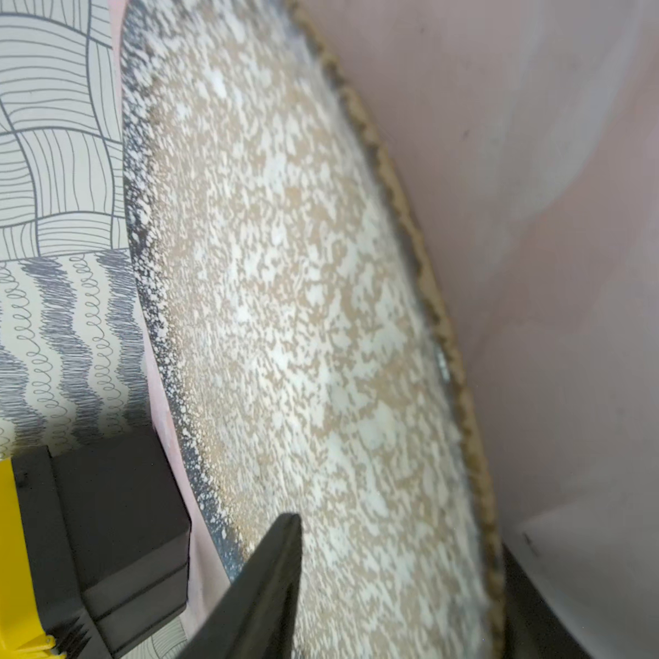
what depth is the speckled plate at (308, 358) at
1. 0.452 m
2. 0.060 m
3. 0.231 m
4. 0.118 m
4
how do i move the hand so it points straight at the speckled plate, left/right and up/down
1. right 0.022 m, up 0.026 m
2. right 0.022 m, down 0.026 m
3. left 0.022 m, up 0.026 m
4. left 0.022 m, down 0.026 m
3
